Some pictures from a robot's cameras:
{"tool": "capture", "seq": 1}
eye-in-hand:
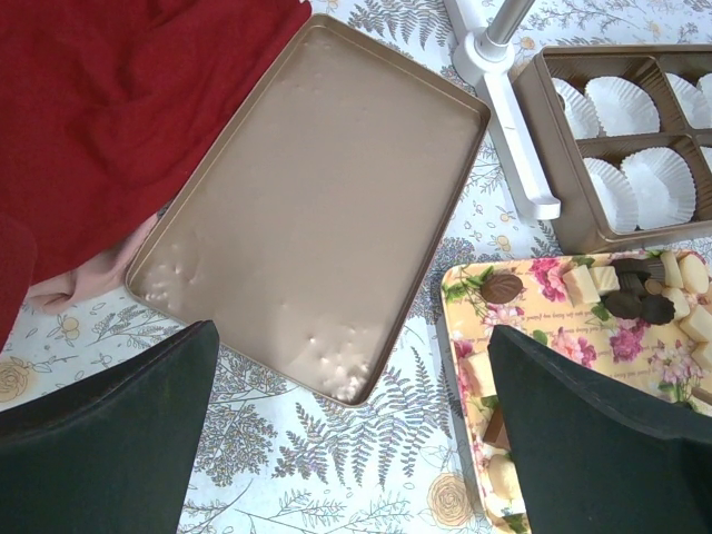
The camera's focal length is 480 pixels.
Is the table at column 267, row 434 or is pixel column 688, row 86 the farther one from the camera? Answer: pixel column 688, row 86
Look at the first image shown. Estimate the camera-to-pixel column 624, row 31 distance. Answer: 57.9 centimeters
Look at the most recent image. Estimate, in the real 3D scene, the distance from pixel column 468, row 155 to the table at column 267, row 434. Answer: 31.1 centimeters
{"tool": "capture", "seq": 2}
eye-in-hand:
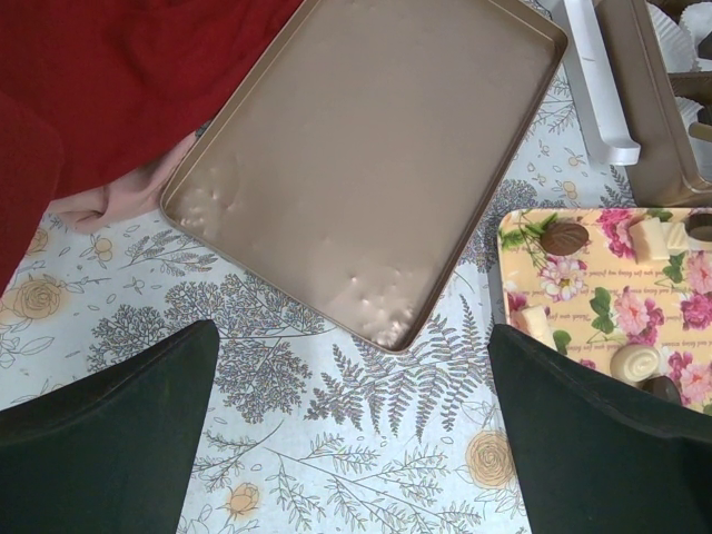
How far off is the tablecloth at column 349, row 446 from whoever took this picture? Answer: 32.4 centimeters
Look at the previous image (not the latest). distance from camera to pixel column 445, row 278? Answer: 40.3 centimeters
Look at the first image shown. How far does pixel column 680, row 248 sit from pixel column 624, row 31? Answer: 29.2 centimeters
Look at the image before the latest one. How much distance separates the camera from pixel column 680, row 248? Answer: 46.8 centimeters
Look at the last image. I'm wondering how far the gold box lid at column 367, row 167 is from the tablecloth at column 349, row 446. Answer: 20.5 centimeters
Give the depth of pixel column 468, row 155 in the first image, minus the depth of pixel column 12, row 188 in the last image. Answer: 27.4 centimeters
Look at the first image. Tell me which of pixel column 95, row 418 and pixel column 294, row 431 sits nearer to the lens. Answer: pixel column 95, row 418
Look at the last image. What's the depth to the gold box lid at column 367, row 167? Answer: 36.9 centimeters
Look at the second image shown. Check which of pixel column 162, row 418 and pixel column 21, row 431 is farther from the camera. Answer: pixel column 162, row 418
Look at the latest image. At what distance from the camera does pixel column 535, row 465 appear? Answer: 11.0 centimeters
